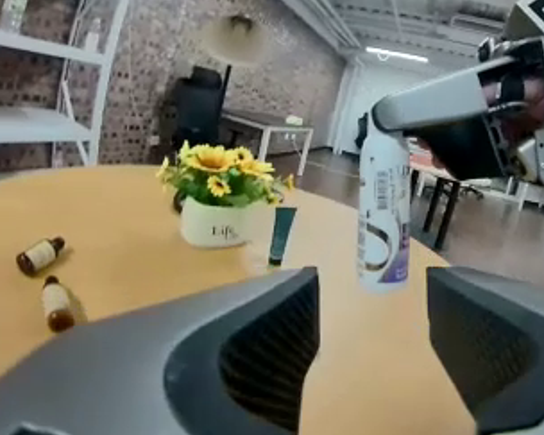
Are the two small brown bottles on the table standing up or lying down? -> Lying down
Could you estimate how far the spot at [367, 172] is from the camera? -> 7 inches
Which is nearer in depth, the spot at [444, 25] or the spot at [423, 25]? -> the spot at [444, 25]
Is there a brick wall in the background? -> Yes, there is.
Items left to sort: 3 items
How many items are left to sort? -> There are 3 items left to sort.
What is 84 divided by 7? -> 12
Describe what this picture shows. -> A robot gripper holds a white and purple container above a wooden-toned table with yellow flowers in a white pot, a dark tube and two small brown bottles, in a room with a brick wall.
